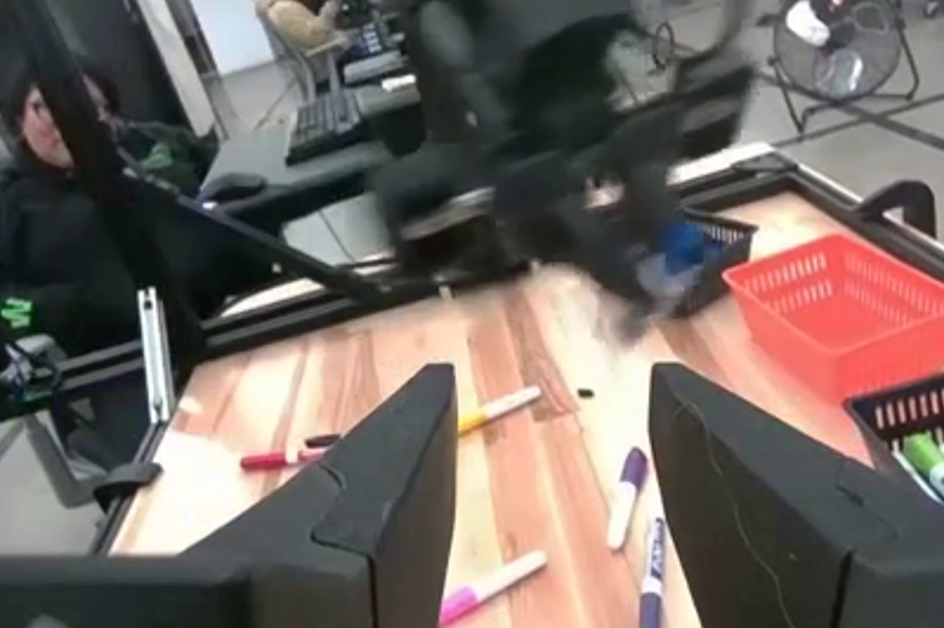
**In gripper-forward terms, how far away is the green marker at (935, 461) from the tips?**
11.0 inches

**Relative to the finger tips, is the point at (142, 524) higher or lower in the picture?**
lower

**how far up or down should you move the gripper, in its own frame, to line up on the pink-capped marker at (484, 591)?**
down 12.0 inches

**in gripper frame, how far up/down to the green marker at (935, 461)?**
down 8.4 inches

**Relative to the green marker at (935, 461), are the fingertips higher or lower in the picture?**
higher

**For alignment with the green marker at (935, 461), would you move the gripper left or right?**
right

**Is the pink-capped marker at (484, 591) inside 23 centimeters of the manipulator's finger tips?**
no

